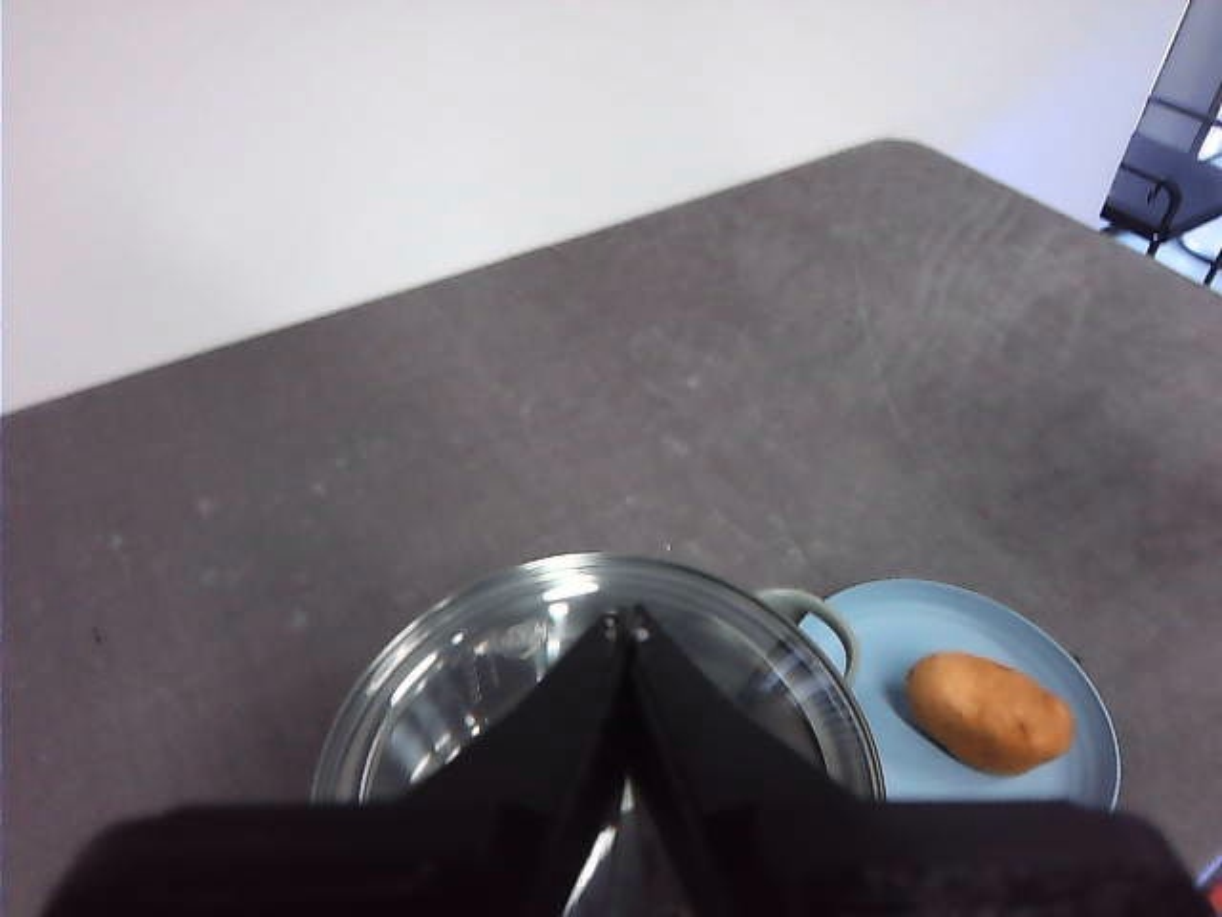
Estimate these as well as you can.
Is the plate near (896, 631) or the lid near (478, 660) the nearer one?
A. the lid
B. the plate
A.
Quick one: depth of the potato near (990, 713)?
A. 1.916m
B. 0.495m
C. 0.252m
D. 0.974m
B.
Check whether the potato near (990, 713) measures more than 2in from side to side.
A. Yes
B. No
A.
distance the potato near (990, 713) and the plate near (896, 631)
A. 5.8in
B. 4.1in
B.
